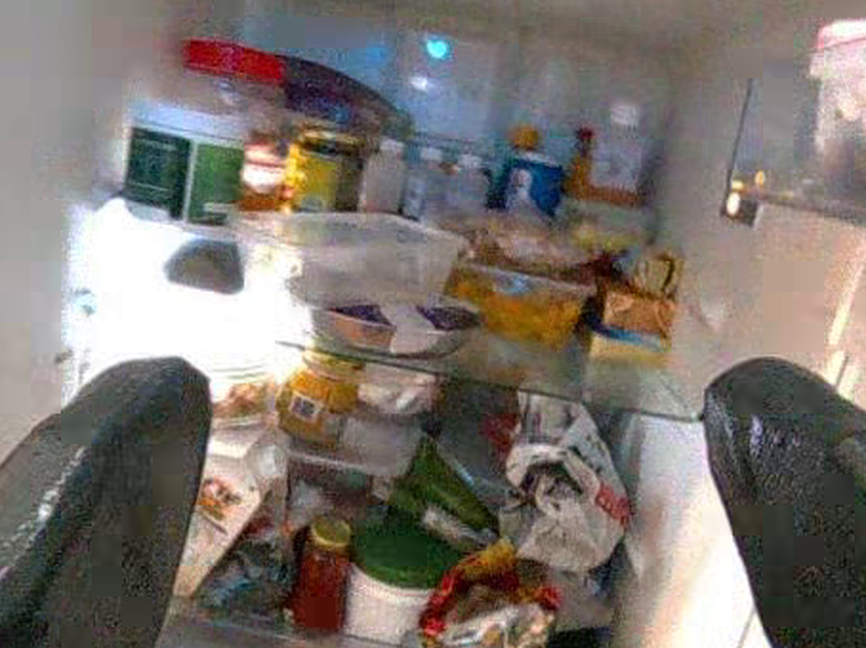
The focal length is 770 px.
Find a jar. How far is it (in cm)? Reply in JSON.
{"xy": [317, 601], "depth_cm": 62.6}
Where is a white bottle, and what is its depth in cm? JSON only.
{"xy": [382, 189], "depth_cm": 75.4}
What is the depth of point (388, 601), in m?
0.620
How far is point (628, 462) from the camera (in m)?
0.669
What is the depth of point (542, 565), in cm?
62.0
